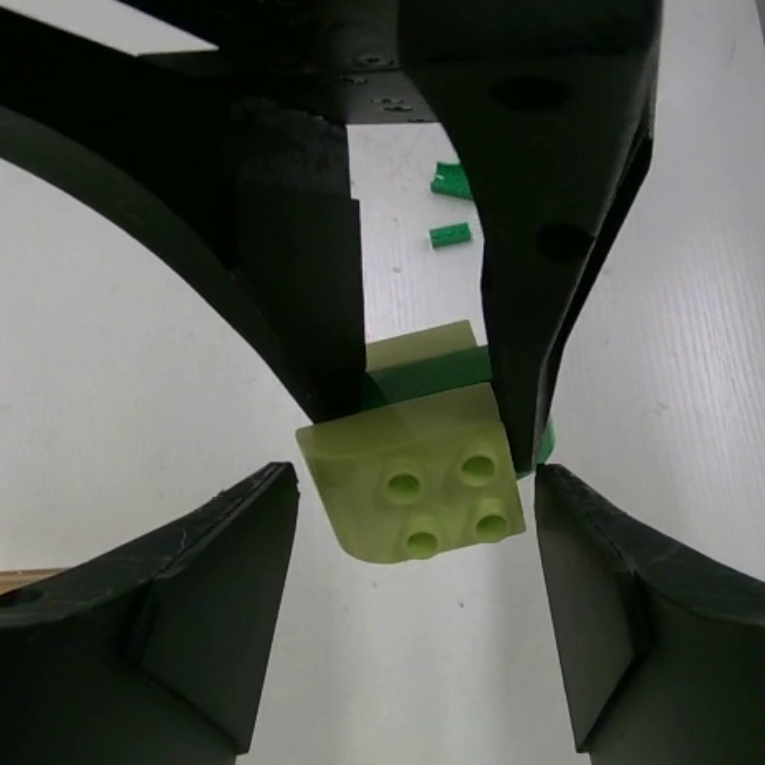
Q1. Do you know how wide the pale yellow-green plastic brick near (414, 479) is in centimeters?
A1. 4.3 cm

Q2. Depth reading at the pale yellow-green plastic brick near (414, 479) in centimeters?
A2. 14.2 cm

